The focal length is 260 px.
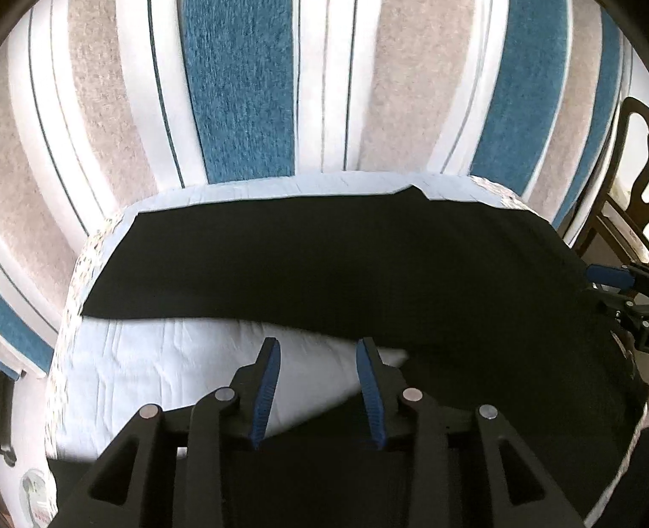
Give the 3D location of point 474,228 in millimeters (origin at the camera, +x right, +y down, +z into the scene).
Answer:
(178, -43, 271)

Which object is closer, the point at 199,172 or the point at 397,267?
the point at 397,267

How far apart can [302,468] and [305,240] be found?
0.199 metres

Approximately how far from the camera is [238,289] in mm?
214

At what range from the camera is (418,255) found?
0.787 feet

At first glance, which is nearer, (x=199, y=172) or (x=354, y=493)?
(x=354, y=493)

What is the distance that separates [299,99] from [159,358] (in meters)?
0.371

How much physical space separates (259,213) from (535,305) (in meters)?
0.314

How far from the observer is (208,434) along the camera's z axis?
0.175 feet

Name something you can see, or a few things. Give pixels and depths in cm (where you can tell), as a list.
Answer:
- pants (321,272): 23.0 cm
- cloth-covered table (151,366): 15.8 cm
- chair (630,162)
- striped rug (245,90): 26.7 cm

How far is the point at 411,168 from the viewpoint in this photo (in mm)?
440

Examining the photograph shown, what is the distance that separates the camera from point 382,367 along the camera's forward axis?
89 millimetres

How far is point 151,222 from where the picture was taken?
0.279 meters

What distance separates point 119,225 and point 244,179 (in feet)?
0.672

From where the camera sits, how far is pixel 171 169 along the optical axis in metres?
0.325

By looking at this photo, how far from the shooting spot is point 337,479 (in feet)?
0.359

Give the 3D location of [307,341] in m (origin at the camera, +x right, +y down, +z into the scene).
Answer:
(-0.012, 0.056, 0.185)

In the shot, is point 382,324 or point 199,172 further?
point 199,172
